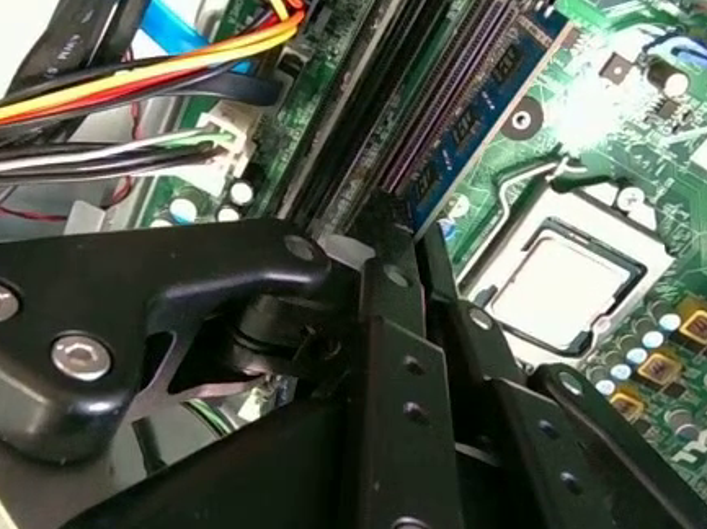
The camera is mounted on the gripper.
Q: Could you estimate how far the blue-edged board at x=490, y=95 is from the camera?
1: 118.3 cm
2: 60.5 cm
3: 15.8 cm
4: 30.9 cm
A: 3
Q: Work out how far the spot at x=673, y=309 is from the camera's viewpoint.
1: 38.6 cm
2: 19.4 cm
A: 2
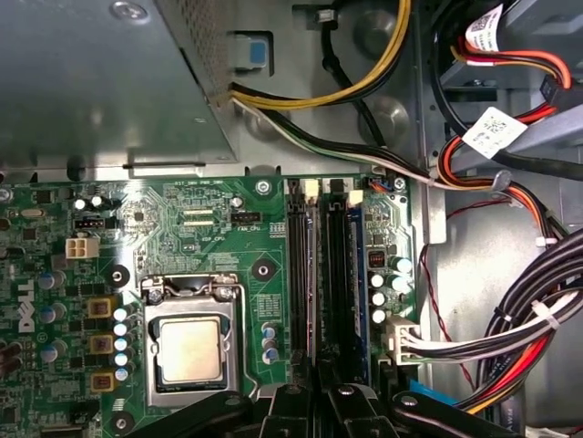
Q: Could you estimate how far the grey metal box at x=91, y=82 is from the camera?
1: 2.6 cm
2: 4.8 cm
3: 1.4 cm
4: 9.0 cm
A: 4
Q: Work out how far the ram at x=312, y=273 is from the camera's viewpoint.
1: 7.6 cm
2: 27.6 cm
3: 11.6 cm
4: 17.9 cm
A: 4
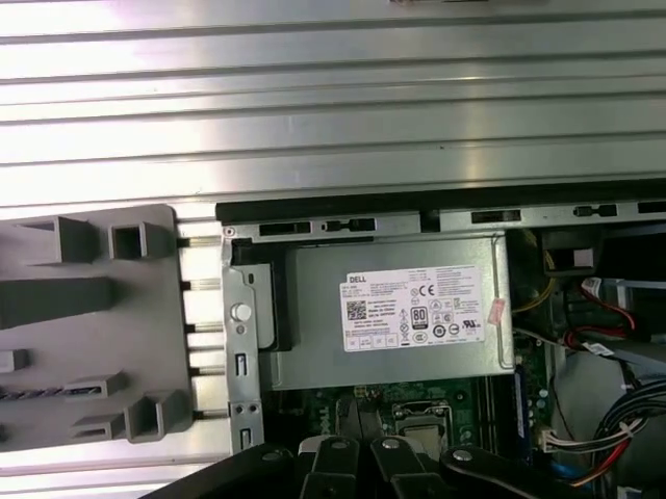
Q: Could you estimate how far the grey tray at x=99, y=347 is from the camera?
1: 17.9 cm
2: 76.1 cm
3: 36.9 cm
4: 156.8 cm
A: 3
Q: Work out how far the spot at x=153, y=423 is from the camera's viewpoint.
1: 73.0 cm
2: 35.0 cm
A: 2
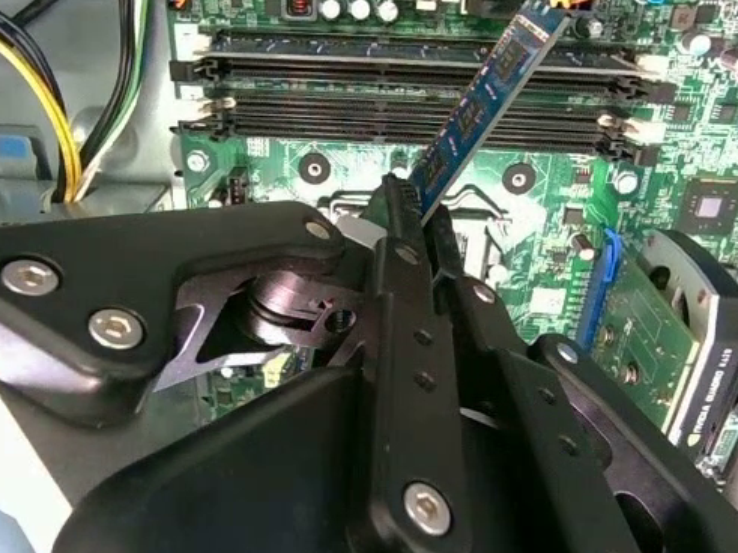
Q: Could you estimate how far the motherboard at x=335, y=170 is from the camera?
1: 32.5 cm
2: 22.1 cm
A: 2
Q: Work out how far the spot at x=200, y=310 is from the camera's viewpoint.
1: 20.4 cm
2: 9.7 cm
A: 2
